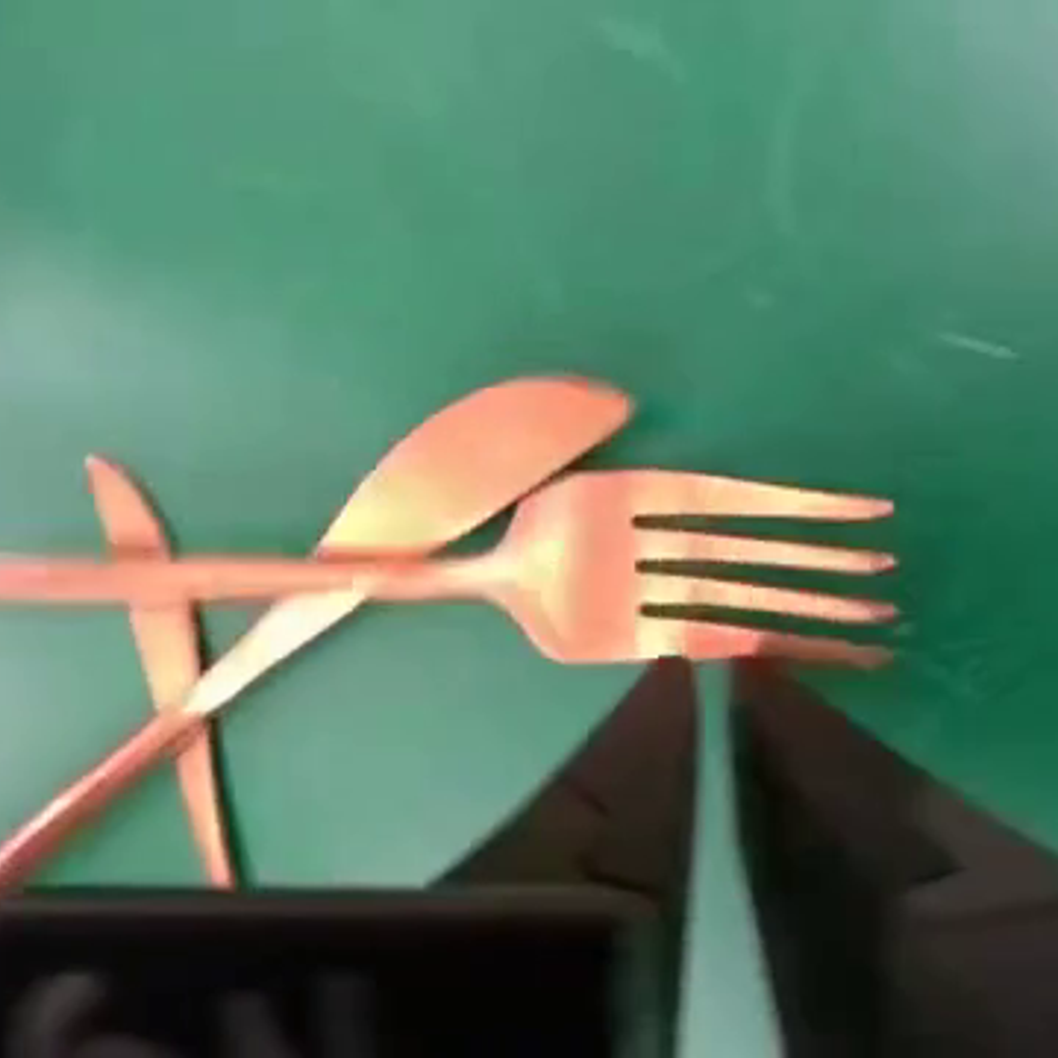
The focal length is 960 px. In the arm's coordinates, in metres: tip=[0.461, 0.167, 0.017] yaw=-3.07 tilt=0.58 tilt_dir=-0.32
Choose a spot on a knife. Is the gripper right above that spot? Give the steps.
Knife: pixel (442, 471)
Spot straight below the gripper: (744, 678)
Offset right in the image ≈ -0.040 m
Offset up in the image ≈ 0.024 m
Image right, in the arm's axes = (cos(yaw), sin(yaw)) = (cos(-3.07), sin(-3.07)) = (-0.997, -0.072)
Image up, in the arm's axes = (-sin(yaw), cos(yaw)) = (0.072, -0.997)
Move = offset right × image right + offset up × image up = -0.040 × (-0.997, -0.072) + 0.024 × (0.072, -0.997) = (0.042, -0.021) m
Target = tip + move = (0.461, 0.167) + (0.042, -0.021) = (0.503, 0.146) m
Length of the move = √(0.042² + (-0.021)²) = 0.047 m
Lined up (within 0.02 m)? 0.047 ≥ 0.02, so no
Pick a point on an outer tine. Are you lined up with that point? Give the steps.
Outer tine: pixel (803, 648)
Spot straight below the gripper: (744, 678)
Offset right in the image ≈ 0.008 m
Offset up in the image ≈ 0.005 m
Image right, in the arm's axes = (cos(yaw), sin(yaw)) = (cos(-3.07), sin(-3.07)) = (-0.997, -0.072)
Image up, in the arm's axes = (-sin(yaw), cos(yaw)) = (0.072, -0.997)
Move = offset right × image right + offset up × image up = 0.008 × (-0.997, -0.072) + 0.005 × (0.072, -0.997) = (-0.008, -0.006) m
Target = tip + move = (0.461, 0.167) + (-0.008, -0.006) = (0.453, 0.161) m
Length of the move = √((-0.008)² + (-0.006)²) = 0.010 m
Lined up (within 0.02 m)? 0.010 < 0.02, so yes
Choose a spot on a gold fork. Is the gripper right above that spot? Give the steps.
Gold fork: pixel (642, 565)
Spot straight below the gripper: (744, 678)
Offset right in the image ≈ -0.012 m
Offset up in the image ≈ 0.014 m
Image right, in the arm's axes = (cos(yaw), sin(yaw)) = (cos(-3.07), sin(-3.07)) = (-0.997, -0.072)
Image up, in the arm's axes = (-sin(yaw), cos(yaw)) = (0.072, -0.997)
Move = offset right × image right + offset up × image up = -0.012 × (-0.997, -0.072) + 0.014 × (0.072, -0.997) = (0.013, -0.013) m
Target = tip + move = (0.461, 0.167) + (0.013, -0.013) = (0.474, 0.154) m
Length of the move = √(0.013² + (-0.013)²) = 0.018 m
Lined up (within 0.02 m)? 0.018 < 0.02, so yes
